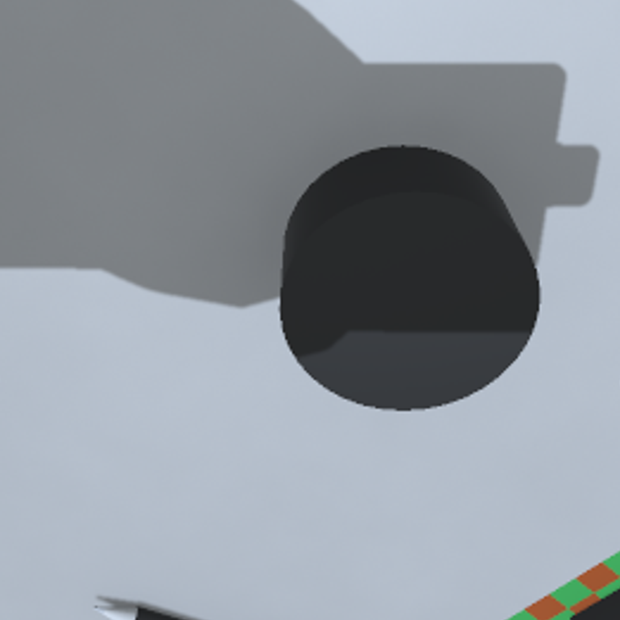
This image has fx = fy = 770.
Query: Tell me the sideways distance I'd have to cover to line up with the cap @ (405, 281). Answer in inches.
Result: right 0.8 in
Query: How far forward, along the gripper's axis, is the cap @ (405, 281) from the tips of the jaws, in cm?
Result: 4.2 cm
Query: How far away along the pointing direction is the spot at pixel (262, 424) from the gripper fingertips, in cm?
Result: 6.8 cm
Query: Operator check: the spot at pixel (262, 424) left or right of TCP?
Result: left
